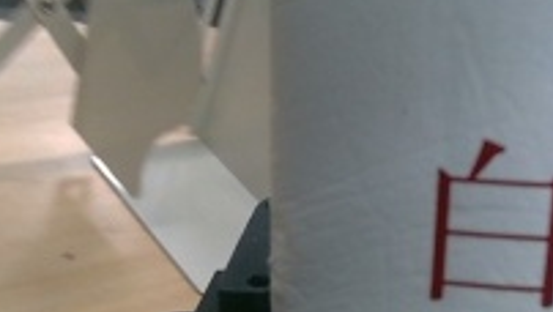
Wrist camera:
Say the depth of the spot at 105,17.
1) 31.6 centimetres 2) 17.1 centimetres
1)
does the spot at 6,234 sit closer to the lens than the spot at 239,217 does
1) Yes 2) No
1)
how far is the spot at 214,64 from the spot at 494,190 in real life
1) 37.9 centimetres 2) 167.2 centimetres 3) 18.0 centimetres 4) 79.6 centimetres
1)
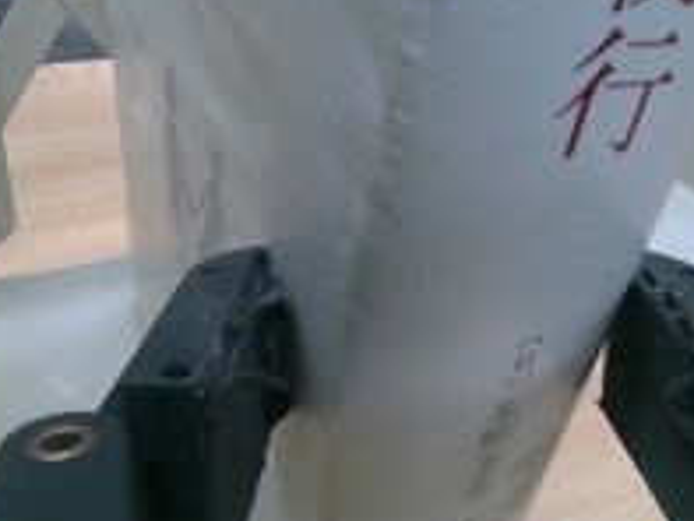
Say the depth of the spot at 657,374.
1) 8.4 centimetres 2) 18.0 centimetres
1)
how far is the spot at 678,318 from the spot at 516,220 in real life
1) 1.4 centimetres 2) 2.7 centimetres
2)
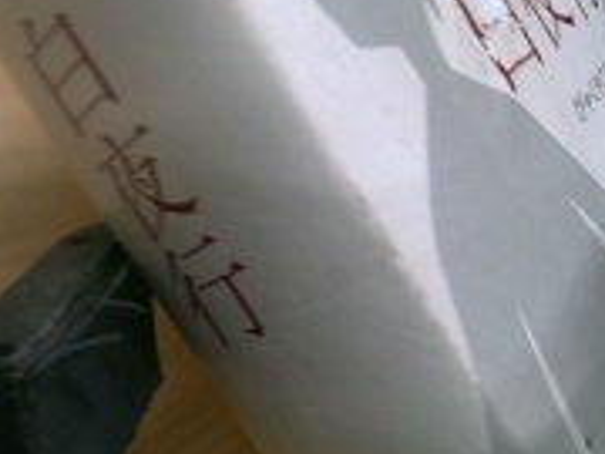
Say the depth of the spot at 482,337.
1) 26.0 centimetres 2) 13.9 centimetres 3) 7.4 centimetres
3)
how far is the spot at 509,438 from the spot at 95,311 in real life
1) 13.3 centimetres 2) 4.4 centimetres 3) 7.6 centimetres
2)
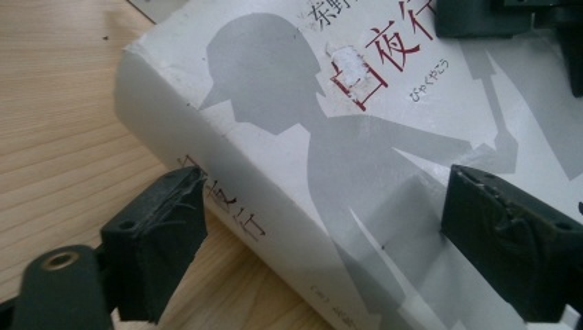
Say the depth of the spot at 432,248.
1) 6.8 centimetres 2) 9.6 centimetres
2)
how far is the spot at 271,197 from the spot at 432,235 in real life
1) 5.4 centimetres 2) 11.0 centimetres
1)
